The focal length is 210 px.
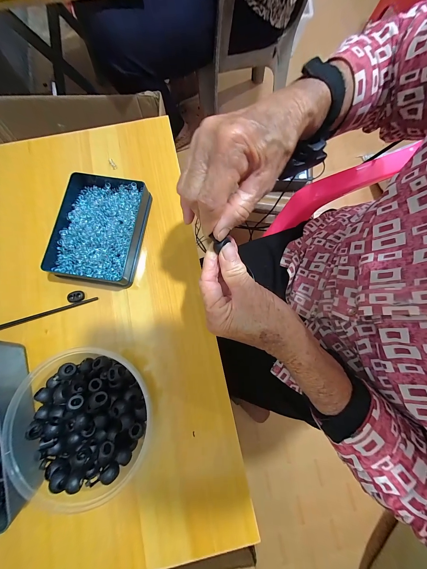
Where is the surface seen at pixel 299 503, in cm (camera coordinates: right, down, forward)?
(27.7, 70.1, 67.3)

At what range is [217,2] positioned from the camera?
49.3 centimetres

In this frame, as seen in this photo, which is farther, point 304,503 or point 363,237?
point 304,503

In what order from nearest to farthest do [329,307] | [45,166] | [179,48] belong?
[329,307]
[45,166]
[179,48]

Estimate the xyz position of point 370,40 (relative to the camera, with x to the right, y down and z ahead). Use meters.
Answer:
(0.158, -0.245, 0.211)

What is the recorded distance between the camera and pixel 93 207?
0.980 feet

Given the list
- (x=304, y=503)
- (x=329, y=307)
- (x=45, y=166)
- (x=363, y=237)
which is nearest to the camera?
(x=363, y=237)

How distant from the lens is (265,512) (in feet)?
2.111

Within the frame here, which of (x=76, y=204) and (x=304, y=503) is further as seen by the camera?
(x=304, y=503)

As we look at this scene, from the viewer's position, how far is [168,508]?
0.238 m

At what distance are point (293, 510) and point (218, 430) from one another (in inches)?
28.35

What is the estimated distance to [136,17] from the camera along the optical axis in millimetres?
477

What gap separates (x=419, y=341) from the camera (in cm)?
18.2

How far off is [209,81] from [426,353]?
119.6 cm

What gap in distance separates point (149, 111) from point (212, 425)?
790 millimetres

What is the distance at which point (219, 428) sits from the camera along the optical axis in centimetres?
26.2

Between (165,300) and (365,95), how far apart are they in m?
0.324

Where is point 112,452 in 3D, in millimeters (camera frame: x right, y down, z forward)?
(-102, 170, 213)

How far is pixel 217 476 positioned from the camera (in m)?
0.247

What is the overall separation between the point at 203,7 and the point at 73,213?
61.2cm

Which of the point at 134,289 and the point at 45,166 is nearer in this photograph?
the point at 134,289

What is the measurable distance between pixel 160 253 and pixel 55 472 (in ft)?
0.862

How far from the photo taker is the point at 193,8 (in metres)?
0.492
